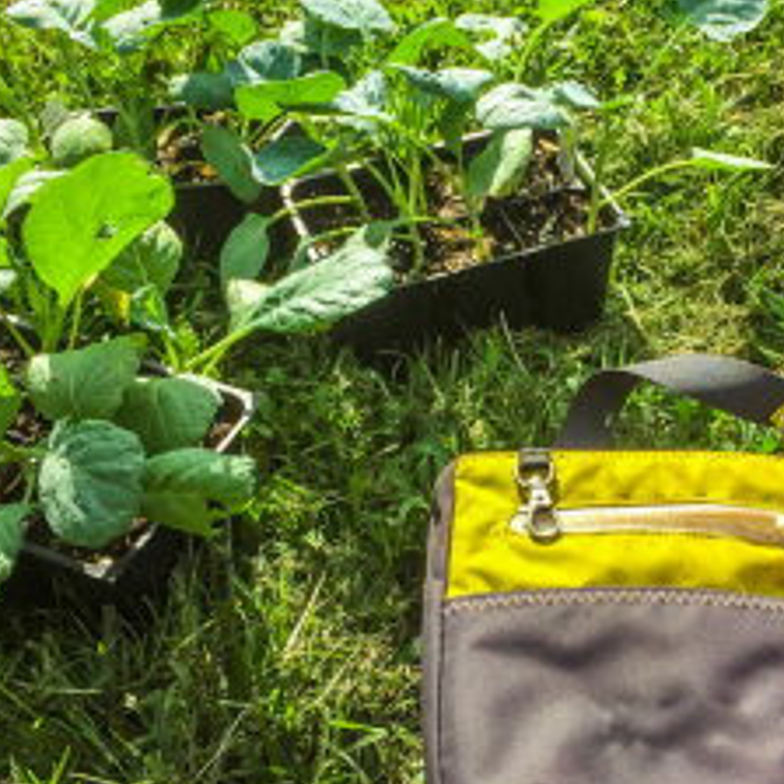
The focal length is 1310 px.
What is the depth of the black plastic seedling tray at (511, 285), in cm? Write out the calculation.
Edge pixels: (294, 231), (590, 180)
Actual size: about 16.1 cm
Size in pixels = sqrt((590 - 294)^2 + (231 - 180)^2) = 300 px
Distance = focal length * actual size / size in pixels = 1310 * 16.1 / 300 = 70.3 cm
